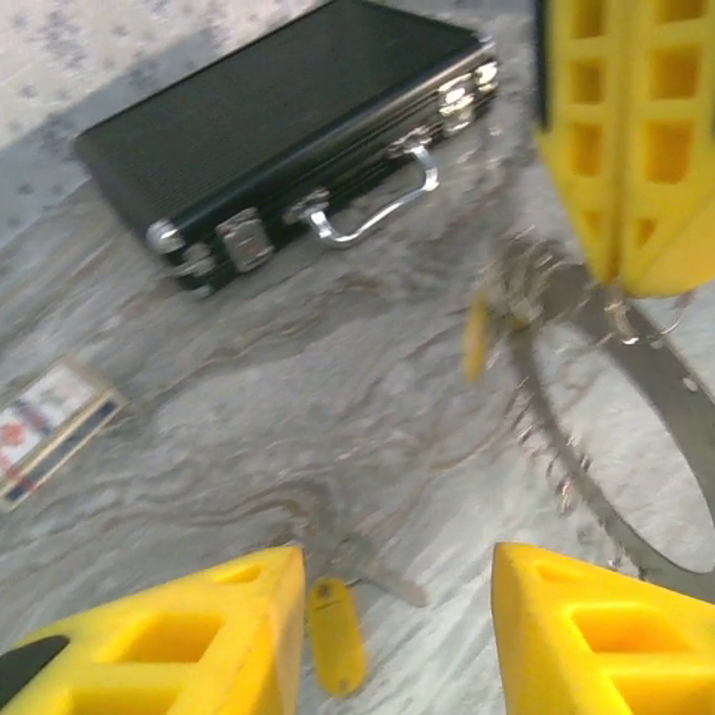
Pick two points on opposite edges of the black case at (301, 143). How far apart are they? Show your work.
Real span ≈ 29.7 cm
Opposite edges: (134, 232), (491, 43)
Apparent span = √((491 − 134)² + (232 − 43)²) = 404 px
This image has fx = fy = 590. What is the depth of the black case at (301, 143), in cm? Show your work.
Distance from the camera = focal length × real span / apparent span = 590 × 29.7 / 404 = 43.4 cm
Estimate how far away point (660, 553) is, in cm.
24.3
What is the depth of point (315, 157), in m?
0.40
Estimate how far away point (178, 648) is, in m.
0.07
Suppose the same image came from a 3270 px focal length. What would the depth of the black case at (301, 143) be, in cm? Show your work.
Distance from the camera = focal length × real span / apparent span = 3270 × 29.7 / 404 = 240.4 cm
